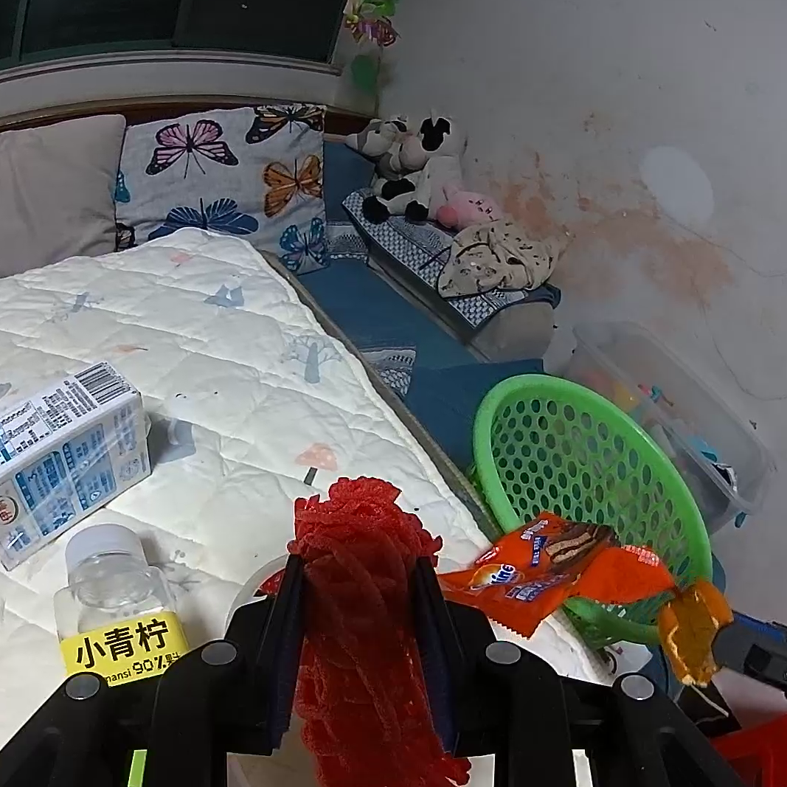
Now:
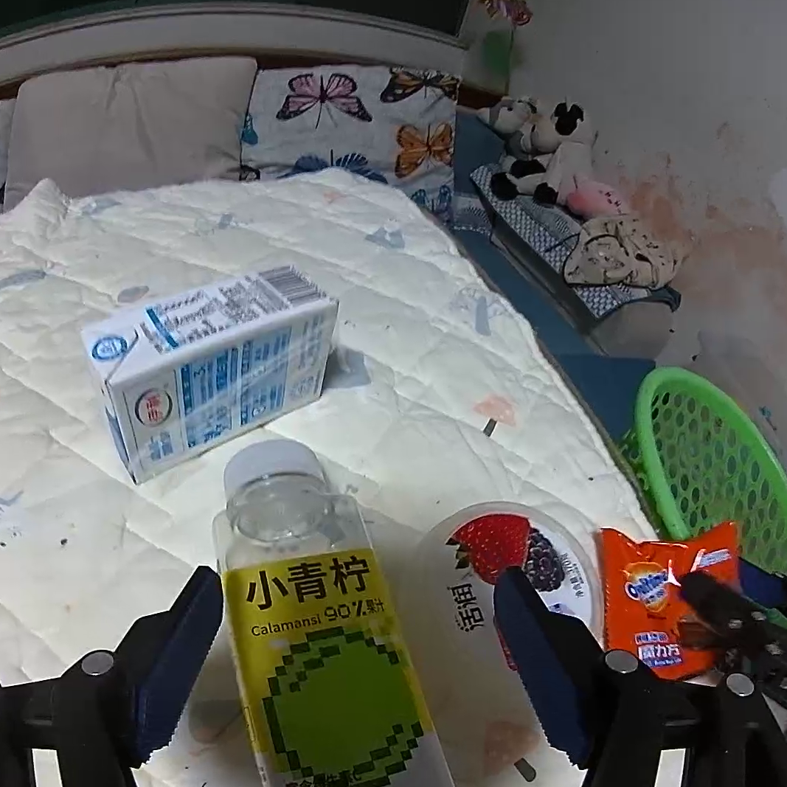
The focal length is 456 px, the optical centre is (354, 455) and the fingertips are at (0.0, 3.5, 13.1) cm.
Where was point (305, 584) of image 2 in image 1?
[117, 645]
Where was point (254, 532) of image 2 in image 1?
[98, 602]
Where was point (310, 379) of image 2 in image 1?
[134, 461]
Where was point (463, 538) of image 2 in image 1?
[270, 588]
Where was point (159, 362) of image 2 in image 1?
out of view
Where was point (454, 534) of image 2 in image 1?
[261, 585]
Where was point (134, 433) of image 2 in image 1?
out of view
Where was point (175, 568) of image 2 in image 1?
[44, 638]
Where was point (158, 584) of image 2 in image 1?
[33, 652]
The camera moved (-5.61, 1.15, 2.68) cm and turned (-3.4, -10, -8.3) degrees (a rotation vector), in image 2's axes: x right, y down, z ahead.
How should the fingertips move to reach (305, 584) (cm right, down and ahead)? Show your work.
In image 1: (117, 645)
Lens distortion: too large to triangulate
Depth by eye ~ 13.3 cm
Right of the camera ~ -1.5 cm
Down from the camera ~ 3.9 cm
Offset = (right, down, depth) - fingertips = (-1.5, 3.9, 13.3) - (0.0, 3.5, 13.1) = (-1.5, 0.4, 0.2) cm
Between the fingers? yes
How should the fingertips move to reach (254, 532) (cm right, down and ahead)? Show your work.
In image 1: (98, 602)
Lens distortion: too large to triangulate
Depth by eye ~ 14.6 cm
Right of the camera = (x - centre x) * depth / focal length = (254 - 354) * 14.6 / 456 = -3.2 cm
Down from the camera = (y - centre y) * depth / focal length = (532 - 455) * 14.6 / 456 = 2.5 cm
Offset = (right, down, depth) - fingertips = (-3.2, 2.5, 14.6) - (0.0, 3.5, 13.1) = (-3.2, -1.0, 1.5) cm
Between the fingers? no
